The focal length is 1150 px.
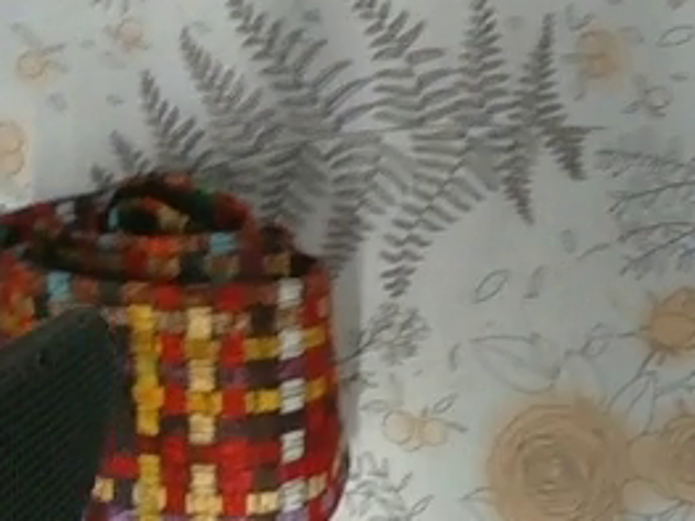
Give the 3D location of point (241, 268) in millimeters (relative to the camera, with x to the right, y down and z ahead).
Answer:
(-25, 2, 283)

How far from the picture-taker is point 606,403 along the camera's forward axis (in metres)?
0.329

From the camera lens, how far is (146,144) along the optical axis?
1.156ft

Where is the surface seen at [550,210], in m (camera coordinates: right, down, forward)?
(0.060, -0.015, 0.330)

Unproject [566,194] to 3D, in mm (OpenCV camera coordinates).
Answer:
(64, -19, 329)

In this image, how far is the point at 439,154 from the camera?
336 millimetres

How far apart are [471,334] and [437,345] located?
0.011m

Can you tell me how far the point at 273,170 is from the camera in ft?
1.132

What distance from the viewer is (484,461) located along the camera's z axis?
1.102 ft

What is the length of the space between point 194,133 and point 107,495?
11.3 centimetres

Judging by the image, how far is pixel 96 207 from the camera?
310 mm

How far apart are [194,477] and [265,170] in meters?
0.102

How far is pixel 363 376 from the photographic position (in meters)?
0.342

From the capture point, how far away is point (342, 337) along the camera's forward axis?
34.3 cm

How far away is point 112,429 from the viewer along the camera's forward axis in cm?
29.0
